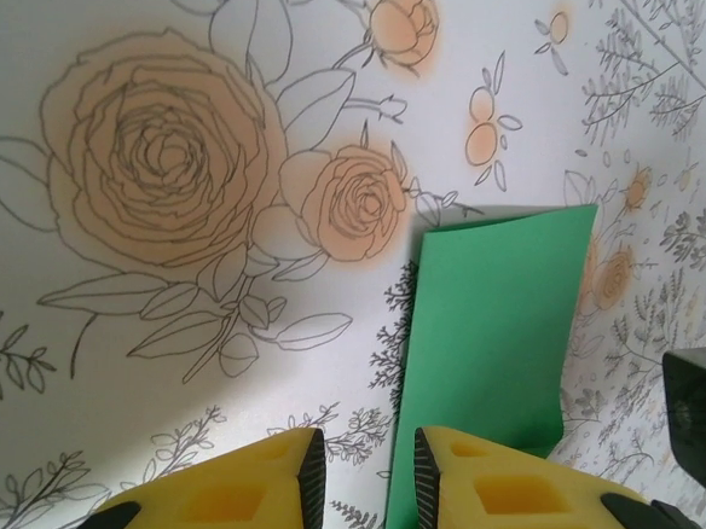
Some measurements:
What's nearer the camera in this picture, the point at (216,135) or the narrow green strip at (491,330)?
the point at (216,135)
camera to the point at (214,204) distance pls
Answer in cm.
8.8 centimeters
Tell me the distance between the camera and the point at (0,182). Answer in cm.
6.8 centimeters
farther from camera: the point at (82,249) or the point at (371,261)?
the point at (371,261)
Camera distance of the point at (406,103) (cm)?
10.8 centimeters
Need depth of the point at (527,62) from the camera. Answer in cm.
12.9 centimeters
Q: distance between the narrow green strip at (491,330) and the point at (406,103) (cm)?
8.1 centimeters
